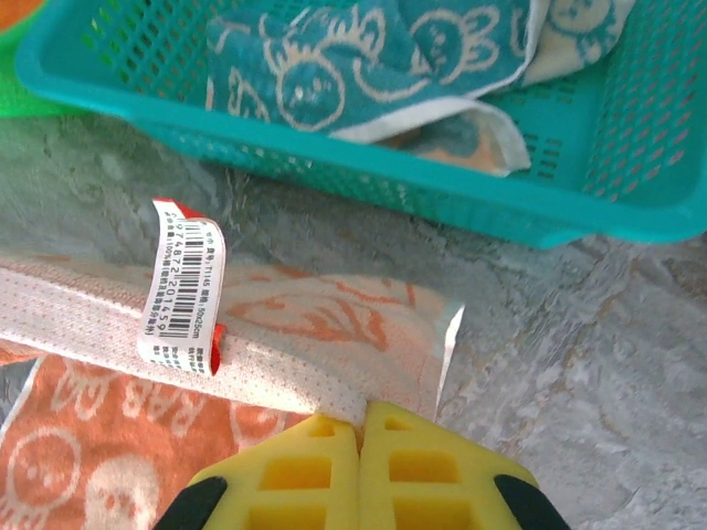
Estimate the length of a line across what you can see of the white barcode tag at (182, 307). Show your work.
True size: about 3.2 cm
Endpoints: (176, 368), (194, 212)
Size in pixels = sqrt((194 - 176)^2 + (368 - 212)^2) = 157 px
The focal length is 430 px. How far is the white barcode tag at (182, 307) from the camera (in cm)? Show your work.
Depth = focal length * true size / size in pixels = 430 * 3.2 / 157 = 8.8 cm
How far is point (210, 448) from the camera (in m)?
0.247
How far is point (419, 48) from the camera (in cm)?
27.3
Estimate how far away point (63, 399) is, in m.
0.270
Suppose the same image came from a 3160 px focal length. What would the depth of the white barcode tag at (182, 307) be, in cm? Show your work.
Depth = focal length * true size / size in pixels = 3160 * 3.2 / 157 = 64.4 cm
